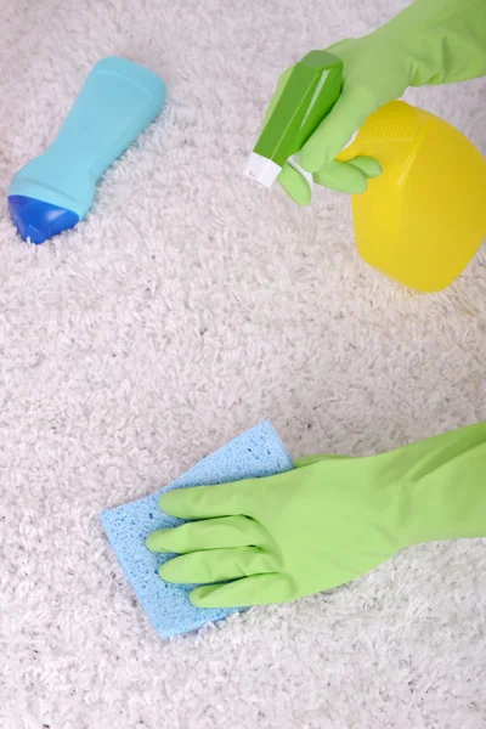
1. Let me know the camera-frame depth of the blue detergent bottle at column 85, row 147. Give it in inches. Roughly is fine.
41 in
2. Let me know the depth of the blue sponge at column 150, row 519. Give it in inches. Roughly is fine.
37 in
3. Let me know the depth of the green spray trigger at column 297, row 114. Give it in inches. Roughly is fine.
33 in
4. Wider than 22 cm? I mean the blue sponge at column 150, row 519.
No
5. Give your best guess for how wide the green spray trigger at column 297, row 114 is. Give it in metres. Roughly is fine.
0.03 m
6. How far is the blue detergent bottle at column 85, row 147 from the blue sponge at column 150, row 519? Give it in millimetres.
325 mm
